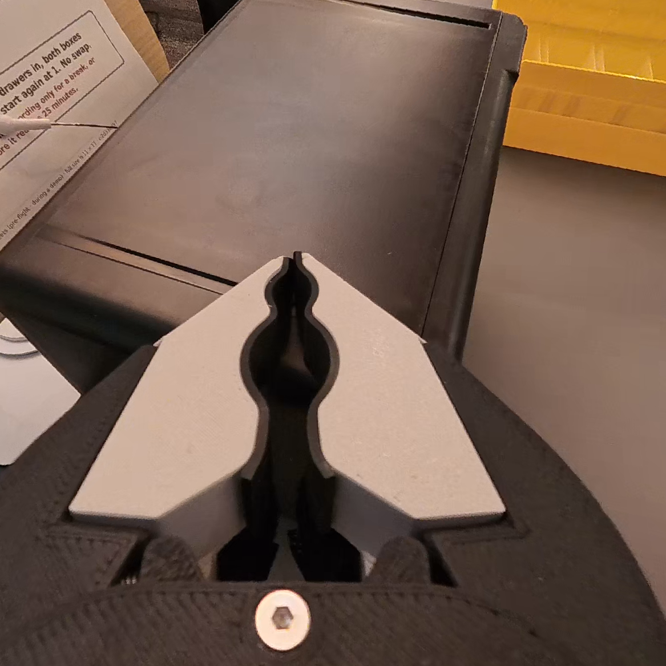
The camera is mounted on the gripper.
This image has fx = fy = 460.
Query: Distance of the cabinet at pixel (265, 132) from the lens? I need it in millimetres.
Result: 190mm
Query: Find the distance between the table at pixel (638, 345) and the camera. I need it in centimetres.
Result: 41.0cm
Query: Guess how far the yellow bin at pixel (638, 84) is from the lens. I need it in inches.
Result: 17.2in
